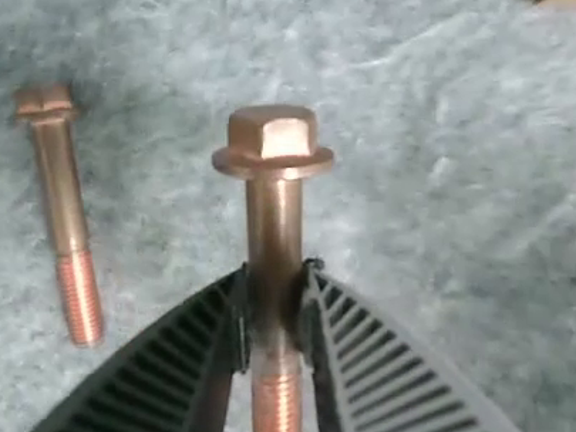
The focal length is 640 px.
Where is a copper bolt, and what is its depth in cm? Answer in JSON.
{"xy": [49, 110], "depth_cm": 16.9}
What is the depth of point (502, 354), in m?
0.190
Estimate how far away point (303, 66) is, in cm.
18.3
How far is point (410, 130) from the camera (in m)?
0.185
